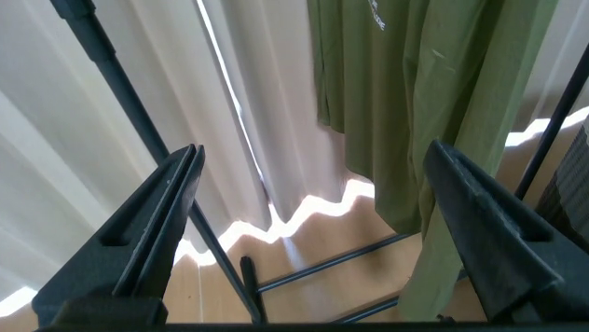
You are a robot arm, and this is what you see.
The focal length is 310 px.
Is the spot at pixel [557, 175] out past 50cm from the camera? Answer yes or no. yes
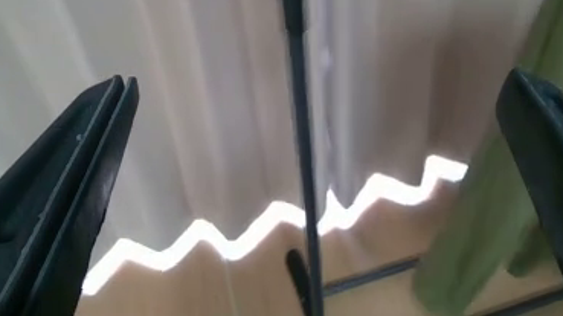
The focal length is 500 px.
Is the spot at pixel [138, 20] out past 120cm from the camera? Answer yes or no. no
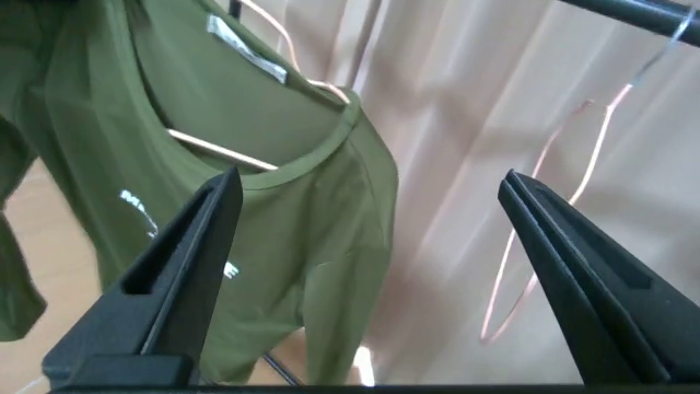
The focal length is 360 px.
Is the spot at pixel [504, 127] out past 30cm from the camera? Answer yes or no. yes
